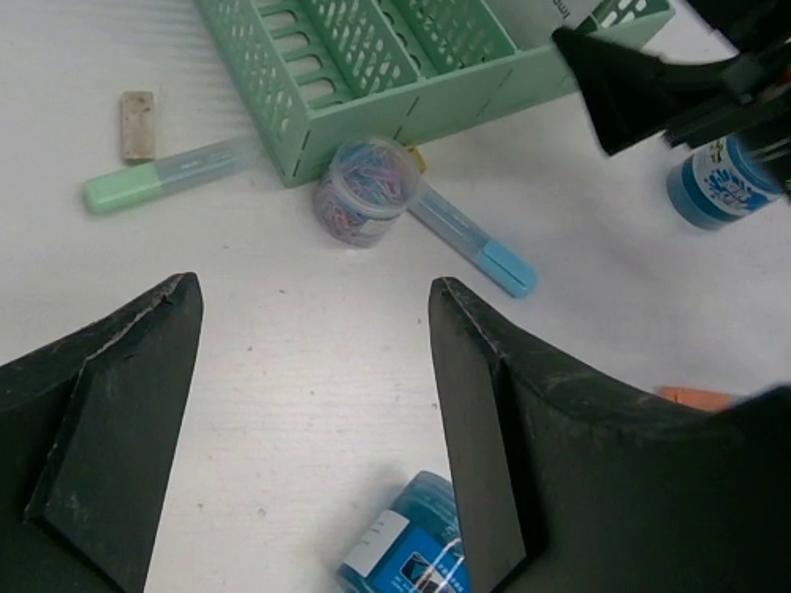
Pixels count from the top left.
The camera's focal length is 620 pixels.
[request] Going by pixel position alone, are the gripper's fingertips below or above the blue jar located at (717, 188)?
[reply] below
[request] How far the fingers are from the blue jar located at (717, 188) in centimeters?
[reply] 44.4 centimeters
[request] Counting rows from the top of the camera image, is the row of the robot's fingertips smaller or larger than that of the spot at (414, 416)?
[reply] smaller
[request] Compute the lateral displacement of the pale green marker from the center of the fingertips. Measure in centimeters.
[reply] 11.9 centimeters to the left
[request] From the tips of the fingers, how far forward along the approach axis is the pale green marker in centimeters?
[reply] 18.9 centimeters
